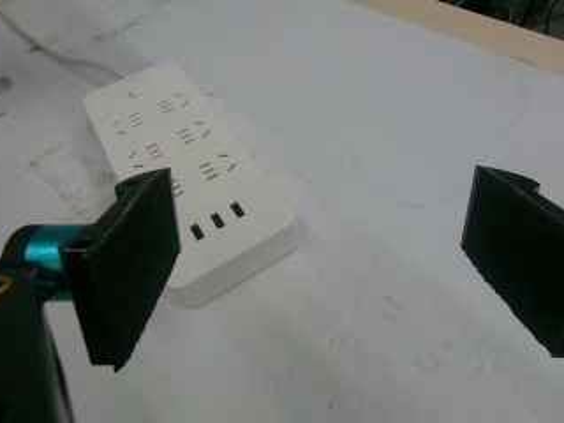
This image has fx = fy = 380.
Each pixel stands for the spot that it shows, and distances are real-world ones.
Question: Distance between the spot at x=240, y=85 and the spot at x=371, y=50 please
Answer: 5.2 in.

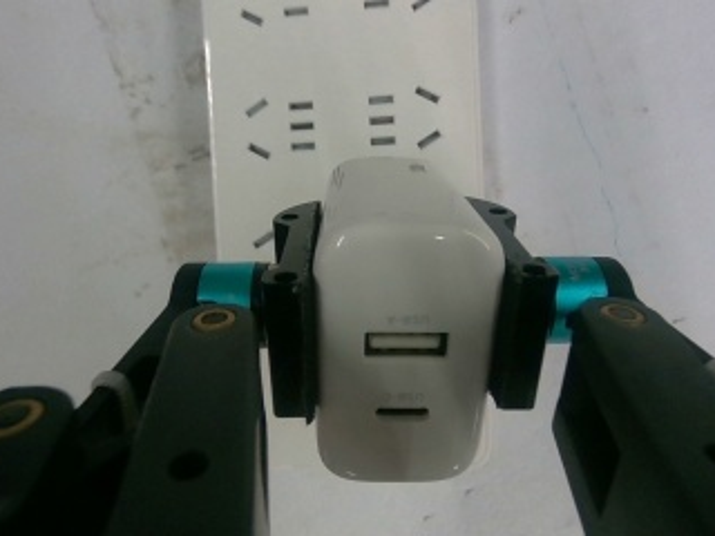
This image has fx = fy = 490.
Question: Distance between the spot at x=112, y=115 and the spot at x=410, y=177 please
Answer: 5.5 in.

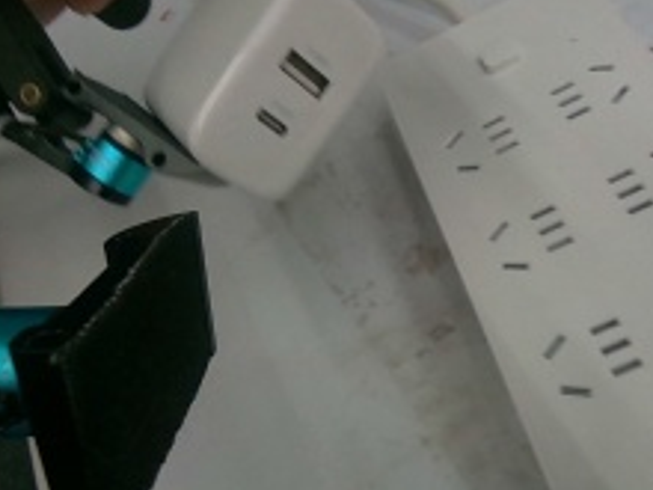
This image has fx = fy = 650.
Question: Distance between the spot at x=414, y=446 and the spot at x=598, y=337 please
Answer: 2.8 in.

